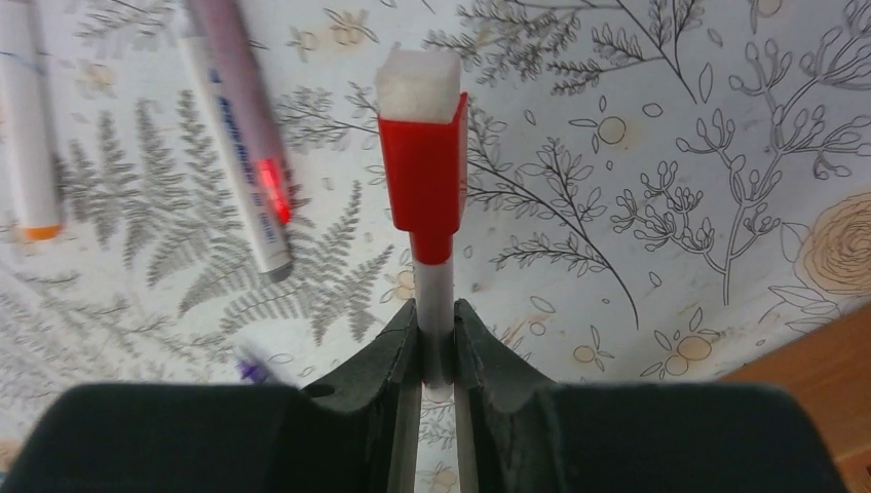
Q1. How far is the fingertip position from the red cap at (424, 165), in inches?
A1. Approximately 3.2 in

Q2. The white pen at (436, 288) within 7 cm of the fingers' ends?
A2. Yep

